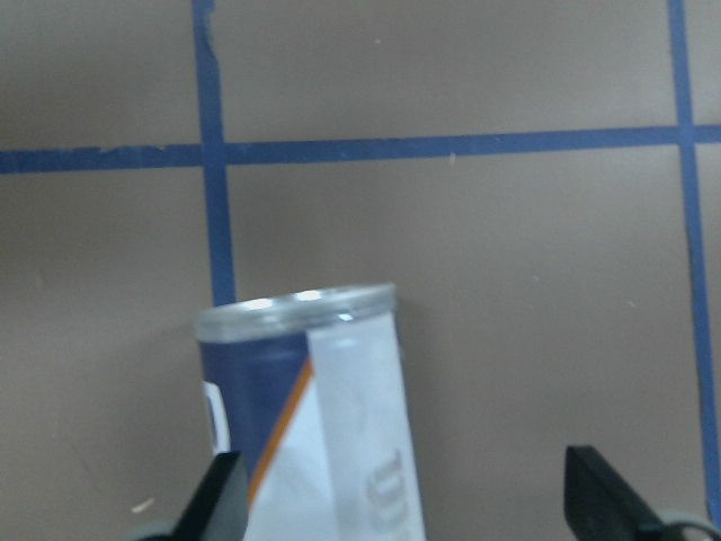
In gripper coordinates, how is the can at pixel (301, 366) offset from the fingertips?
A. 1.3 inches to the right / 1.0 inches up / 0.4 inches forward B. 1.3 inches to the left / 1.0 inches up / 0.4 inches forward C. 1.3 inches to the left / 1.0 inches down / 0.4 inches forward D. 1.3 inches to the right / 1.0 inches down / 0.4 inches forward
B.
